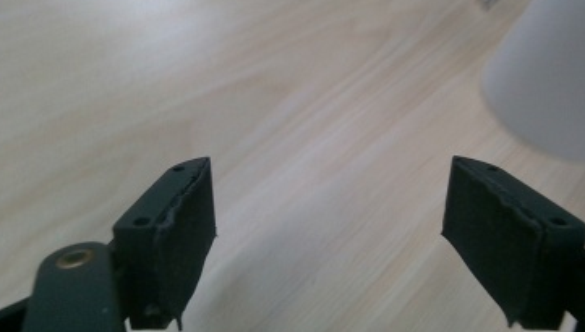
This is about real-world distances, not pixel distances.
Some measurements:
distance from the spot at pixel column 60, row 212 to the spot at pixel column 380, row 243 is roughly 13 centimetres
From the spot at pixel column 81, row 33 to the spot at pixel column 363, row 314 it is 20 centimetres.
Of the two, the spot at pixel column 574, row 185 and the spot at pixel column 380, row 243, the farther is the spot at pixel column 574, row 185.
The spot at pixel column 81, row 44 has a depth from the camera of 19 centimetres.
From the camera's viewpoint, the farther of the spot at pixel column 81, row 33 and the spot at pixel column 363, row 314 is the spot at pixel column 81, row 33.
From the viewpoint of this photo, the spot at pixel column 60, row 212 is 14 centimetres away.
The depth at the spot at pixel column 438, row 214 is 16 centimetres.
